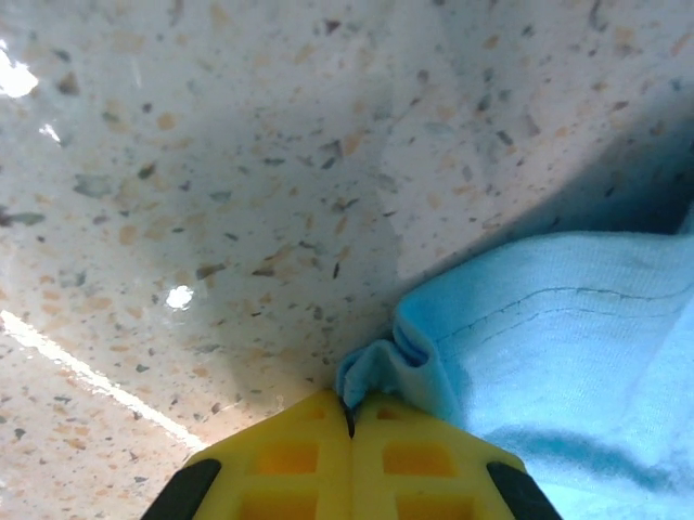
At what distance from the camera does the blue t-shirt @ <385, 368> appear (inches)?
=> 3.3 in.
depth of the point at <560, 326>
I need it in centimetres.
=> 8.6 cm.
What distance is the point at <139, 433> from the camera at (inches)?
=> 3.4 in.
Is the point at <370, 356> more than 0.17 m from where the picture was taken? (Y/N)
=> N.
